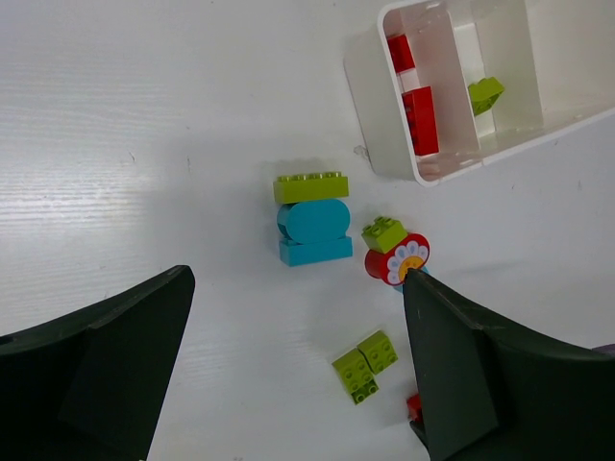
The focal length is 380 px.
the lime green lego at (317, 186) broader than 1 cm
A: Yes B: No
A: Yes
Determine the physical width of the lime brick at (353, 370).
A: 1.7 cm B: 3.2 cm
B: 3.2 cm
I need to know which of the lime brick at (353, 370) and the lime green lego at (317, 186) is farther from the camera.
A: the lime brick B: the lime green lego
A: the lime brick
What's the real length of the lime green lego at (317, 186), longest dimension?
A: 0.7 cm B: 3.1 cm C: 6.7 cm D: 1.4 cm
C: 6.7 cm
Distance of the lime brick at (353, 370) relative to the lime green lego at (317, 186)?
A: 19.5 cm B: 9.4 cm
A: 19.5 cm
